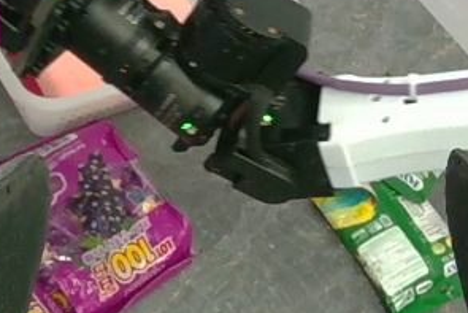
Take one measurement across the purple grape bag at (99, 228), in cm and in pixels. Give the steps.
True span ≈ 16.0 cm
Endpoints: (42, 143), (144, 295)
Span in pixels = sqrt((144 - 42)^2 + (295 - 143)^2) = 183 px
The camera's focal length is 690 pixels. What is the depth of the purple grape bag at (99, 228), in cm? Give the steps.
Depth = focal length * true span / span in pixels = 690 * 16.0 / 183 = 60.3 cm
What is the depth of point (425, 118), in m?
0.410
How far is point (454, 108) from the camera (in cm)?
40.9
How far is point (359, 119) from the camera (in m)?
0.425
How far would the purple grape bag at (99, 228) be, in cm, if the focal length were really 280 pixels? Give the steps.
Depth = focal length * true span / span in pixels = 280 * 16.0 / 183 = 24.5 cm
